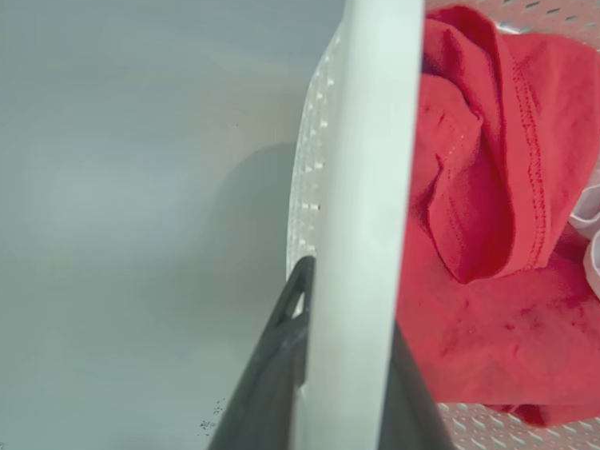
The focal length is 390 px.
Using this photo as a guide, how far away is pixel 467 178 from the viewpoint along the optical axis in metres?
0.15

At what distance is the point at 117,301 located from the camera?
0.19 meters

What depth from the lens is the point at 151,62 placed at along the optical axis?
198 millimetres

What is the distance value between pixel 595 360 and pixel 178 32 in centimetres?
24.9

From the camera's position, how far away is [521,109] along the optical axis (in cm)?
14.6

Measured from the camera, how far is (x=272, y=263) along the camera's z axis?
214 mm

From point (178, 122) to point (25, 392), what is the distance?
14.5 centimetres

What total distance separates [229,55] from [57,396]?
186 millimetres

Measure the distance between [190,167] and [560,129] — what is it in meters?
0.17

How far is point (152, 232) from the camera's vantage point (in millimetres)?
197

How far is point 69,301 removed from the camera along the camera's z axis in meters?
0.19

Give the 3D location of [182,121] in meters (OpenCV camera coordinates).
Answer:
(-0.058, -0.051, 0.201)

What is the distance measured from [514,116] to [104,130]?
7.05 inches

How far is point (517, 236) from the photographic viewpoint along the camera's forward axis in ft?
0.46

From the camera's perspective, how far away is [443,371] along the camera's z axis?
0.15m

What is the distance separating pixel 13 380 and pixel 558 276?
264 mm

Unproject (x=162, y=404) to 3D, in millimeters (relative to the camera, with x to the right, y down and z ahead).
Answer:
(-70, 92, 197)

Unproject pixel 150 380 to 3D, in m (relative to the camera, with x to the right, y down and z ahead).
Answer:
(-0.075, 0.079, 0.195)
